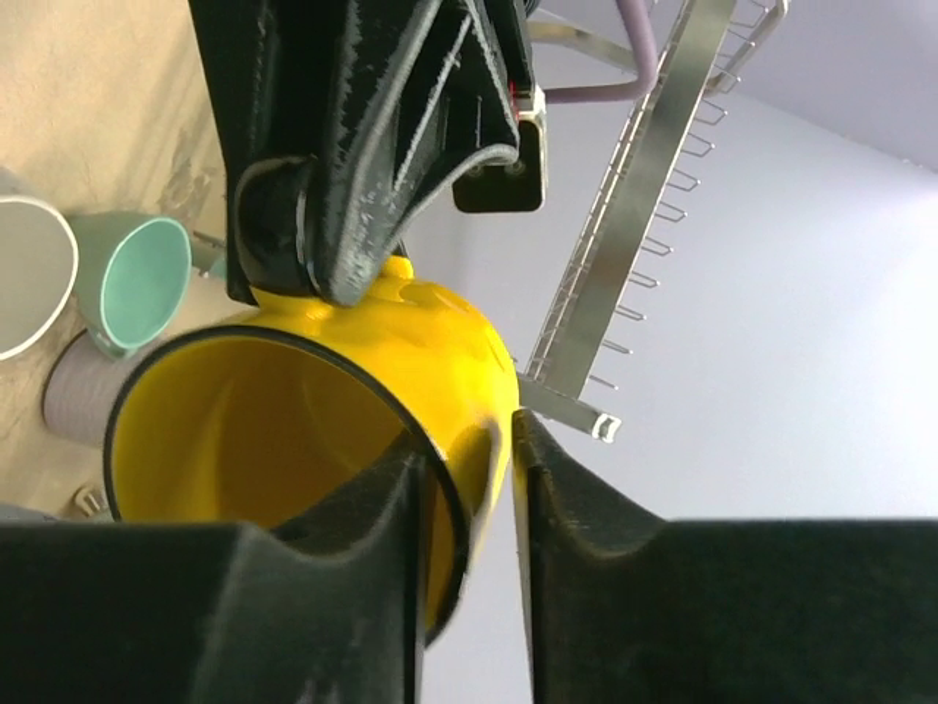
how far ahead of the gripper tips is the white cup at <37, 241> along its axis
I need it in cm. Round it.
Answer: 13 cm
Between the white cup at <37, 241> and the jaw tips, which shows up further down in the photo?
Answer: the jaw tips
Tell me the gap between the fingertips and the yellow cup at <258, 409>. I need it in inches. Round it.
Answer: 2 in
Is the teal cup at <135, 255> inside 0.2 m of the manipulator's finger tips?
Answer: nope
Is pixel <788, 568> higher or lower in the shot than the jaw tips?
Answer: lower
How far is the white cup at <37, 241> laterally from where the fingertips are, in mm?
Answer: left by 210 mm
